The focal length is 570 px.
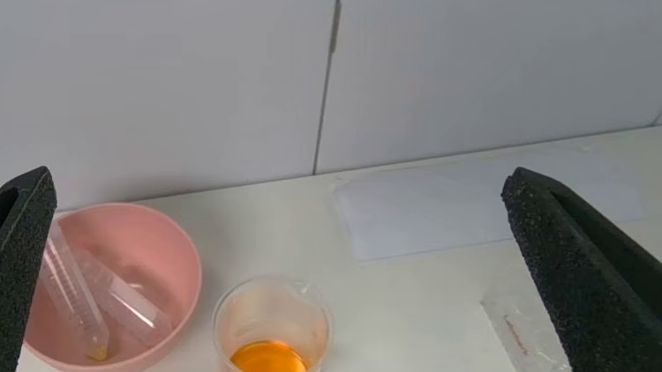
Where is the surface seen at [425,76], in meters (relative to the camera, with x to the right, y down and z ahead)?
(0.085, -0.102, 0.554)

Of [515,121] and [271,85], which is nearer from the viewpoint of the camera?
[271,85]

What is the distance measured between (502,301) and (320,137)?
222 millimetres

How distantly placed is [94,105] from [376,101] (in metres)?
0.261

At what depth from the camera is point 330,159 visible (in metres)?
0.603

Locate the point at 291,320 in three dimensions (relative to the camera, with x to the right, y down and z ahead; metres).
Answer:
(-0.032, 0.107, 0.452)

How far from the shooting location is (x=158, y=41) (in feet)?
1.417

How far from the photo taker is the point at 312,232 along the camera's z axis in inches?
22.01

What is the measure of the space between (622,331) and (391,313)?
1.421ft

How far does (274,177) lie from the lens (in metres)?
0.596

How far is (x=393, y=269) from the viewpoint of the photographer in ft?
1.778

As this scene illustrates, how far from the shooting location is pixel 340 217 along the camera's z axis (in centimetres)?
57.5

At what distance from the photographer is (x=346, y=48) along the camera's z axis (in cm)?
49.9

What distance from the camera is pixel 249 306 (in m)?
0.437

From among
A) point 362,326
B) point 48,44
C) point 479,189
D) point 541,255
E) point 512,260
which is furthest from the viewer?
point 479,189

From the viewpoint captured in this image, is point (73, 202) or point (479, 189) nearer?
point (73, 202)

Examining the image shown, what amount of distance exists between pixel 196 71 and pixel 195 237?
0.538 ft

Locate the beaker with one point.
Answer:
(273, 353)
